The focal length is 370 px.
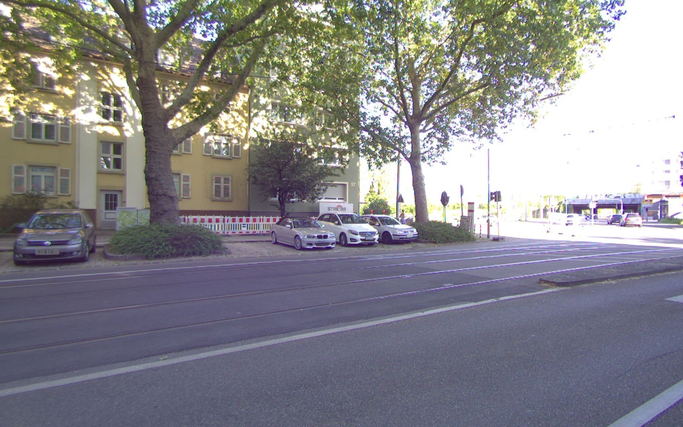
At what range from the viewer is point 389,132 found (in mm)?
20811

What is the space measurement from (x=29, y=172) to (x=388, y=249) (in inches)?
826

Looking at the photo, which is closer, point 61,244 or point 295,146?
point 61,244

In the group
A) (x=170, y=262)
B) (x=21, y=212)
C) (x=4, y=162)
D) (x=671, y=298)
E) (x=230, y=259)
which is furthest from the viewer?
(x=4, y=162)

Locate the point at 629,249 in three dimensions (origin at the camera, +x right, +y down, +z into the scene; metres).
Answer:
(11.12, 1.34, 14.48)

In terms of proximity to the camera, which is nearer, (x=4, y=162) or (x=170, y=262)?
(x=170, y=262)

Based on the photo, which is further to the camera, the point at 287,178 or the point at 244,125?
the point at 244,125

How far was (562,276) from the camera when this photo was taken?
306 inches

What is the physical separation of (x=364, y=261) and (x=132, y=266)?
6089 millimetres

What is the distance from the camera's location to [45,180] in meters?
20.8

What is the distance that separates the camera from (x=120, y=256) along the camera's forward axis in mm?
12084

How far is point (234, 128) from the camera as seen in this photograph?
2751 centimetres

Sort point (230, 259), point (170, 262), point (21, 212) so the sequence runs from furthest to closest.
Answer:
point (21, 212)
point (230, 259)
point (170, 262)

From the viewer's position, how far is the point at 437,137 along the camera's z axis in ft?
85.4

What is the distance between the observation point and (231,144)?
89.7 ft

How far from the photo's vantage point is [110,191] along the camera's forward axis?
76.5 ft

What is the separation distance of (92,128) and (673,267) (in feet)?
90.9

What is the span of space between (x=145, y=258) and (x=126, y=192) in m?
13.8

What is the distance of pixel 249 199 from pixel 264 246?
12.8m

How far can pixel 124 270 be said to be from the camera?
886 cm

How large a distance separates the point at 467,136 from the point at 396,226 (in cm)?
1134

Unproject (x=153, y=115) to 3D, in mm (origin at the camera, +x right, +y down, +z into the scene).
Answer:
(-6999, -3522, 13951)

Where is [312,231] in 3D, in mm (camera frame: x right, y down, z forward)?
(-1224, 750, 15745)
